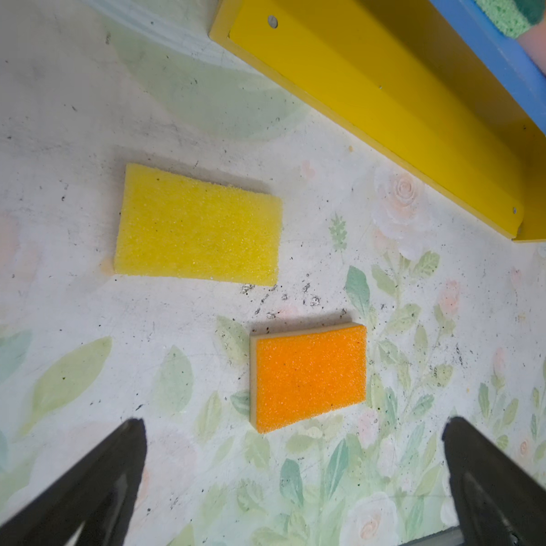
Hey, are your fingertips off to the right of the yellow sponge @ column 196, row 230? Answer yes or no.

Yes.

For a robot that picked up the orange sponge @ column 309, row 365, which way would it carry it to reach the yellow sponge @ column 196, row 230, left or right in the frame?

Left.

To land on the yellow sponge @ column 196, row 230, should the orange sponge @ column 309, row 365 move up or down on screen?

Up.

